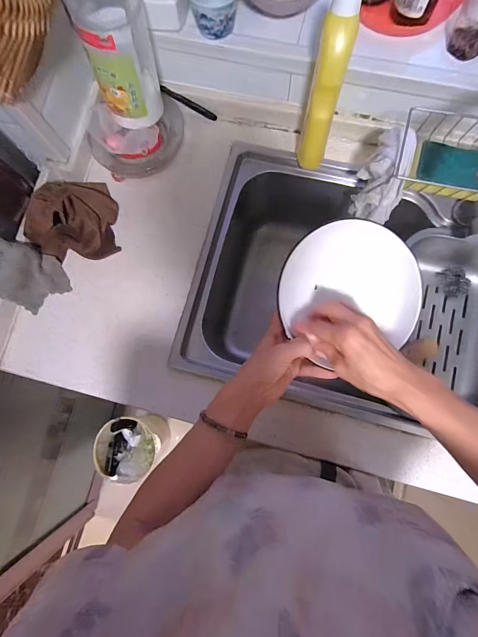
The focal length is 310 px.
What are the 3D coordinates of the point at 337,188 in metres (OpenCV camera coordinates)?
(0.195, -0.254, 0.621)

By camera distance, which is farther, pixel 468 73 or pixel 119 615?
pixel 468 73

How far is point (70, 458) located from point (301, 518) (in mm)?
910

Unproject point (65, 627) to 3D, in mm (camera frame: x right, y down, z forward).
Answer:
(-97, 173, 174)

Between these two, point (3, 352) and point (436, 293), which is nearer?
point (3, 352)

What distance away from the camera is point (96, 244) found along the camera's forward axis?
591mm

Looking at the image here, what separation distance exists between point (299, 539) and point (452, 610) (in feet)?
0.321

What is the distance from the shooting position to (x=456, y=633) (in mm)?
178

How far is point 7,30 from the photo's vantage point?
382mm

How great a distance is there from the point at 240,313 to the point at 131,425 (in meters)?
0.606

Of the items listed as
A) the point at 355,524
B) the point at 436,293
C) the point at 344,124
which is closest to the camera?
the point at 355,524

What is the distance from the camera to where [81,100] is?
60.4 centimetres

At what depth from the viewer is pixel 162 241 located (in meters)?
0.610

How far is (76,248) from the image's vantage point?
0.587 m

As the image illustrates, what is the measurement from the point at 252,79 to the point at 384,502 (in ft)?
2.344

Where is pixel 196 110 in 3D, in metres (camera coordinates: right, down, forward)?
(-0.082, -0.404, 0.618)

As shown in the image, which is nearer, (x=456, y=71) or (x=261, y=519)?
(x=261, y=519)

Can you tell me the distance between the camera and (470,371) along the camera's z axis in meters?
0.605

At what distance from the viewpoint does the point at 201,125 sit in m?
0.627

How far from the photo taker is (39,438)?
789 millimetres

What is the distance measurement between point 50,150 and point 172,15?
295 millimetres

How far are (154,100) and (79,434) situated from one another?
0.902 meters

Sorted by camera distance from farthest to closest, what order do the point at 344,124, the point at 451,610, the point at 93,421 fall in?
the point at 93,421, the point at 344,124, the point at 451,610
